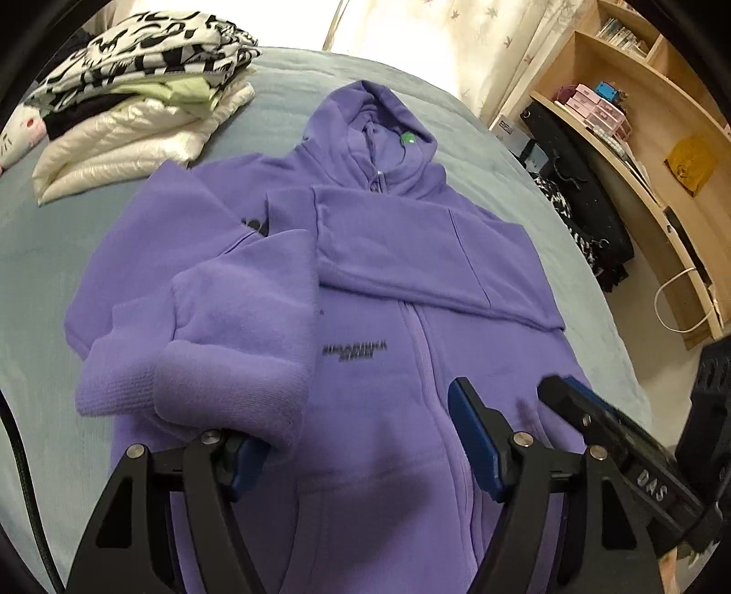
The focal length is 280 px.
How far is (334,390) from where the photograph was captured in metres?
0.190

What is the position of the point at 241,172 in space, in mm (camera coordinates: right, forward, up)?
(-136, 265, 154)

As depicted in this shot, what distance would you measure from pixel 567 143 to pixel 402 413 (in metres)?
1.170

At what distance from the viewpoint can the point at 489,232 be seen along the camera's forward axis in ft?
1.222

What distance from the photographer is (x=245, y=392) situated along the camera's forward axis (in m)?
0.081

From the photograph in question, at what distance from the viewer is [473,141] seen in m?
0.615

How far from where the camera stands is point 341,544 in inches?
4.91

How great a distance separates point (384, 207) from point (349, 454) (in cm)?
26.0

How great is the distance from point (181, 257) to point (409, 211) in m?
0.255

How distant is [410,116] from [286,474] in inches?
22.88

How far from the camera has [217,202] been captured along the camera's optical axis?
0.688 ft

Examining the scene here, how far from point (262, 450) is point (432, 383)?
0.533 ft

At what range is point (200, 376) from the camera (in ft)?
0.261

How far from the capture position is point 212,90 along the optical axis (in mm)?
211

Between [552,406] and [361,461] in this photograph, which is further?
[361,461]

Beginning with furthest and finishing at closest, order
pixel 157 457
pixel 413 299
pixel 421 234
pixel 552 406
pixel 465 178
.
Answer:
pixel 465 178, pixel 421 234, pixel 413 299, pixel 552 406, pixel 157 457

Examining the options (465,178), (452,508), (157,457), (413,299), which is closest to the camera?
(157,457)

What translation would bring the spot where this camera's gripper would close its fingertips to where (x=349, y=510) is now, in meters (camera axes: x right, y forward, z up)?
(-0.009, 0.008, -0.085)

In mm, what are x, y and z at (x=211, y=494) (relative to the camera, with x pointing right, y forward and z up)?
(-37, 51, -45)

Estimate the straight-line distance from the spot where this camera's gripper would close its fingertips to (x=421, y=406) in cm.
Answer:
9.2

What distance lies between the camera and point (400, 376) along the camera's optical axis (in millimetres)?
212

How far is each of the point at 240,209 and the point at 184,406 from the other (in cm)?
22.4

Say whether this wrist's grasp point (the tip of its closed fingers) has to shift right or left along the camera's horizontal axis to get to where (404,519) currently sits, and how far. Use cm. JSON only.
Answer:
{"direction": "right", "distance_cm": 2.6}

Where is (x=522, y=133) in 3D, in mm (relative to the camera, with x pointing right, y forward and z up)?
(725, 952, 813)

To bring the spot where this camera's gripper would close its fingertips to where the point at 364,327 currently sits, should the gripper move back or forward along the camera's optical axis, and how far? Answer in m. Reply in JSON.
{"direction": "forward", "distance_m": 0.098}

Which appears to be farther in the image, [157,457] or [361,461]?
[361,461]
